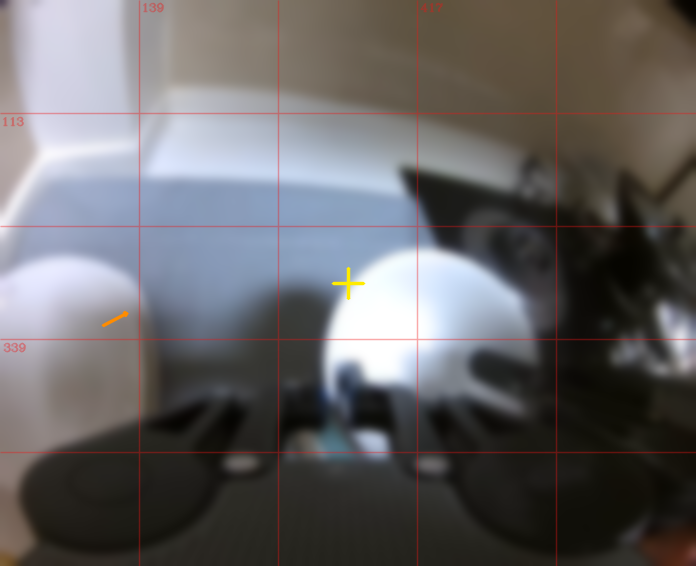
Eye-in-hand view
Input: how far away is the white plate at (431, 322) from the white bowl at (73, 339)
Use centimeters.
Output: Around 29.2 cm, point to point.
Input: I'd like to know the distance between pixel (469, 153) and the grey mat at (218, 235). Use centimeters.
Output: Just about 48.3 cm.
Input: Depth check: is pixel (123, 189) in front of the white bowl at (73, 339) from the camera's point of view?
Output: No
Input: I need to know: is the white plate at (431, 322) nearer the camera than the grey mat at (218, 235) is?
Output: Yes
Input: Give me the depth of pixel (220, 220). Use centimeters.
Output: Approximately 34.1 cm.
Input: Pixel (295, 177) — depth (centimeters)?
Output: Depth: 40.9 cm.
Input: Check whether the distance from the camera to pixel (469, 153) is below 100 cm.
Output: Yes
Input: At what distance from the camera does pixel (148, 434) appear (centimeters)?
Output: Approximately 6.3 cm.
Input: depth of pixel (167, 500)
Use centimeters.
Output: Its depth is about 4.4 cm.
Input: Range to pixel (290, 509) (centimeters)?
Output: Looks like 4.7 cm.
